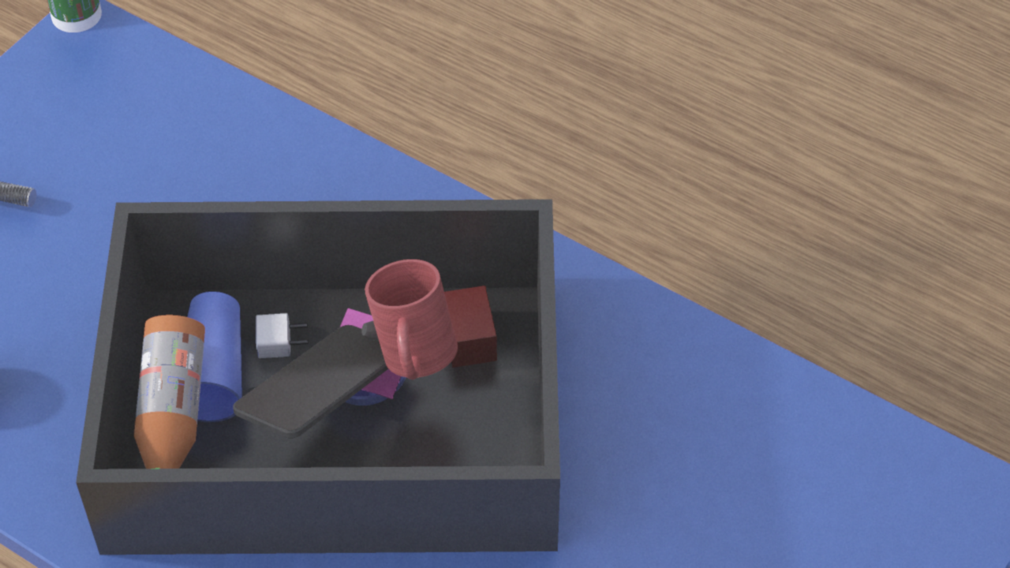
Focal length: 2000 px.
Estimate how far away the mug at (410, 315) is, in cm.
175.9
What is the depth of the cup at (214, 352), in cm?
184.4
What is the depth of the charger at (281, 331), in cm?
185.7
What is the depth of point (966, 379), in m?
2.68
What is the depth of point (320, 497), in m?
1.68
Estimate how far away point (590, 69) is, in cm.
303.0
